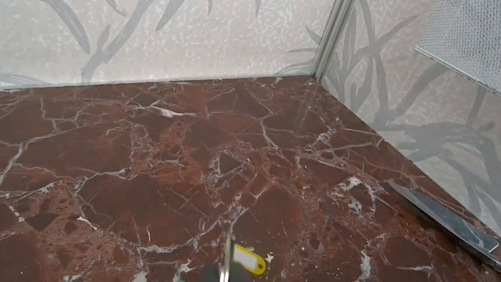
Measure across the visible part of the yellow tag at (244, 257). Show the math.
Actual span ≈ 4.3 cm
Edge pixels: (233, 251), (265, 270)
Span in pixels = √((265 - 233)² + (270 - 251)²) = 37 px
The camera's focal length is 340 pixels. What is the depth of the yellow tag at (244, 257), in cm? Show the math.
Distance from the camera = focal length · actual span / span in pixels = 340 · 4.3 / 37 = 39.5 cm
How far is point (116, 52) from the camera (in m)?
0.658
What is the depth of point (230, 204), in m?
0.466
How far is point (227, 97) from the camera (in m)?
0.699
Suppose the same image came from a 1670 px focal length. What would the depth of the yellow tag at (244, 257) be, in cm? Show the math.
Distance from the camera = focal length · actual span / span in pixels = 1670 · 4.3 / 37 = 194.1 cm
